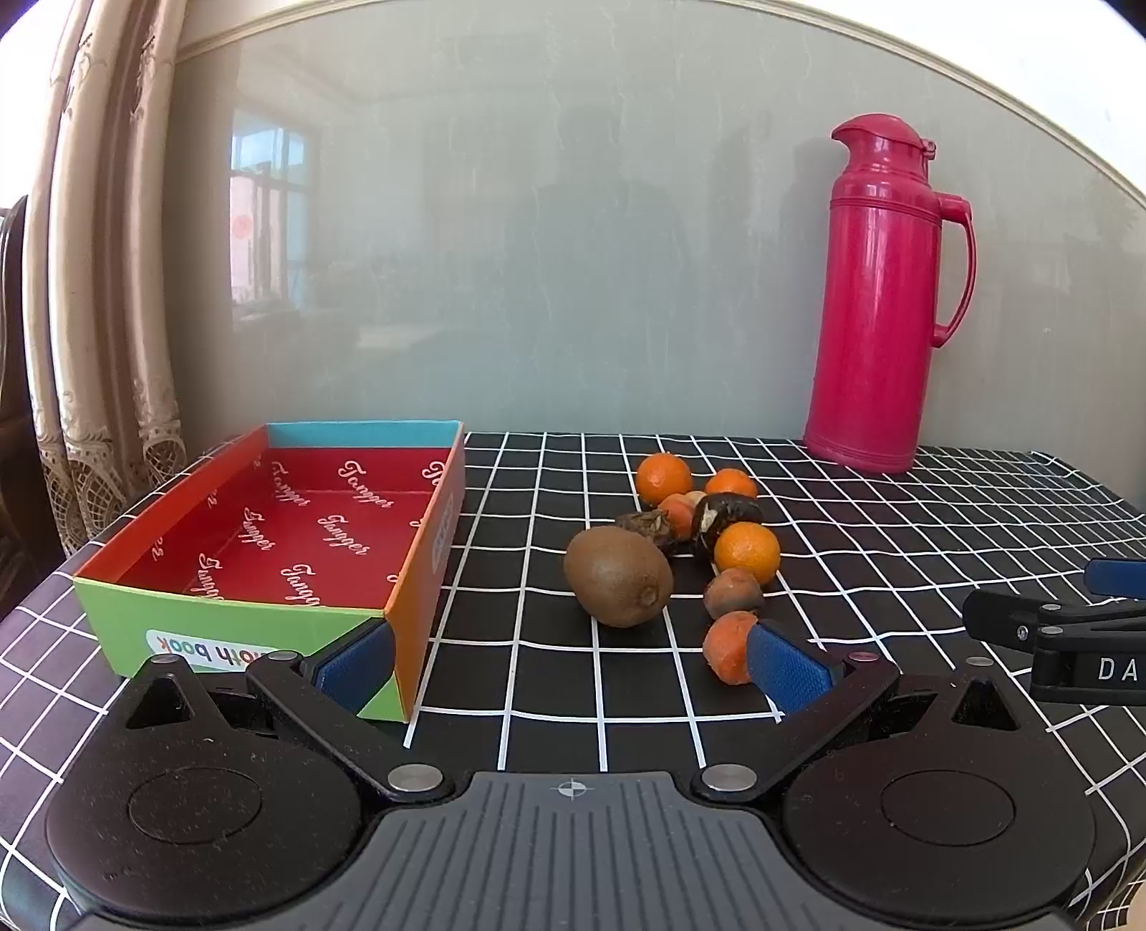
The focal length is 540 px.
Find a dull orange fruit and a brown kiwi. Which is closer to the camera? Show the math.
Dull orange fruit: at (725, 476), depth ~ 38.2 cm
Brown kiwi: at (618, 573), depth ~ 25.0 cm
Comparison: 25.0 < 38.2
Closer to the camera: brown kiwi
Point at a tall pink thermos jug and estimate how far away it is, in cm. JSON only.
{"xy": [881, 331], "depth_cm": 45.8}
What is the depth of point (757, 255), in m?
0.534
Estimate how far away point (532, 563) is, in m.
0.325
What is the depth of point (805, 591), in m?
0.300
